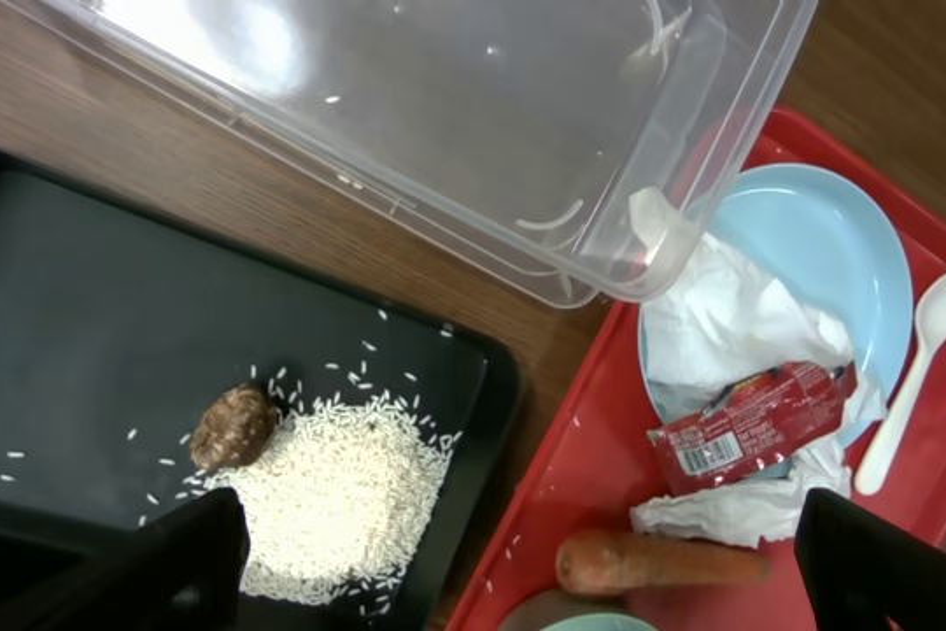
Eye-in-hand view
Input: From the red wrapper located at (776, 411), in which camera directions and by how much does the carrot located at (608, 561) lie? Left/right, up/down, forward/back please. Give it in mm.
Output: left: 91 mm / down: 82 mm / back: 0 mm
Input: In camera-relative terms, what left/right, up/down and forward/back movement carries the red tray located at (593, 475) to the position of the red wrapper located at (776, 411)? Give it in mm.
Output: right: 96 mm / up: 43 mm / back: 30 mm
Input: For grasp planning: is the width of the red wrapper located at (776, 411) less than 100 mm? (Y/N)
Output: Y
